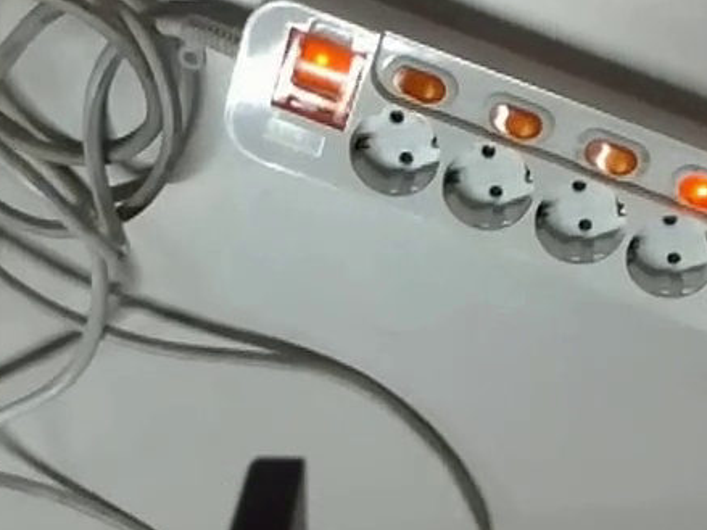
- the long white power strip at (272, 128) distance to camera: 509mm
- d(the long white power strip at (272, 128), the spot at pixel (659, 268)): 179mm
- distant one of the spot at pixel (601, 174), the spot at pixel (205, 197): The spot at pixel (205, 197)
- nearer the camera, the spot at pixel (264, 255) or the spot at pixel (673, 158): The spot at pixel (673, 158)
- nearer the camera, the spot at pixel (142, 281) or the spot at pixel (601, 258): The spot at pixel (601, 258)
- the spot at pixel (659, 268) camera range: 519mm
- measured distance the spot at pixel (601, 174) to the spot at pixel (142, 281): 243mm
